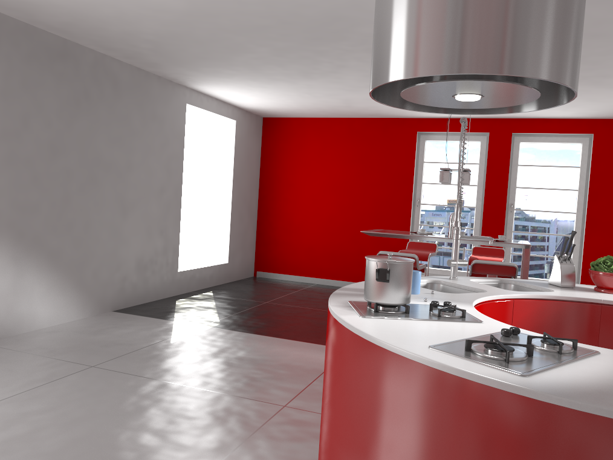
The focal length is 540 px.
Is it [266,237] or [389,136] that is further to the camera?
[266,237]

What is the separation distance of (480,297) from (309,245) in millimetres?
5996

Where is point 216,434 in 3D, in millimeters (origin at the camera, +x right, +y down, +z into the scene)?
(-486, 1101, 2880)

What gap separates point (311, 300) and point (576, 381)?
576 centimetres

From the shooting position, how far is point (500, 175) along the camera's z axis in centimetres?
746

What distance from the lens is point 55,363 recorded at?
152 inches

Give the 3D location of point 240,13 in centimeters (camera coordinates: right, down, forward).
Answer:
(-48, -156, 386)

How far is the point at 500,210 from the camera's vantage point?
294 inches

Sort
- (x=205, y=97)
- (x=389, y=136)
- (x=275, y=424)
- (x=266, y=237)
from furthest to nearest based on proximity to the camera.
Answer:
(x=266, y=237) > (x=389, y=136) > (x=205, y=97) > (x=275, y=424)

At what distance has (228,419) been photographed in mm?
3085

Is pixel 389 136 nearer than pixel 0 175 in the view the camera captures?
No

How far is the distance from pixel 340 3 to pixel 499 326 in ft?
8.24

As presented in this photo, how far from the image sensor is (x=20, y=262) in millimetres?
4524

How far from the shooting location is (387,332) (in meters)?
1.71

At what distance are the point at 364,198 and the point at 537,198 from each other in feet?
7.94

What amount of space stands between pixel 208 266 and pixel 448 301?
5472 millimetres

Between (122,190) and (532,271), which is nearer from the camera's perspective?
(122,190)

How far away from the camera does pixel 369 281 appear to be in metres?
2.01

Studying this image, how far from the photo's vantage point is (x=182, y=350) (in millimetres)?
4382

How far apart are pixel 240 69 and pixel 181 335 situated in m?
2.74

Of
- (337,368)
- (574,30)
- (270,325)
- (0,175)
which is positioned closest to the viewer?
(574,30)

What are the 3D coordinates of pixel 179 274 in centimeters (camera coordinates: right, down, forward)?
(-160, 57, 679)

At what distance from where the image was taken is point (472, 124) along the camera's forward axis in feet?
24.8
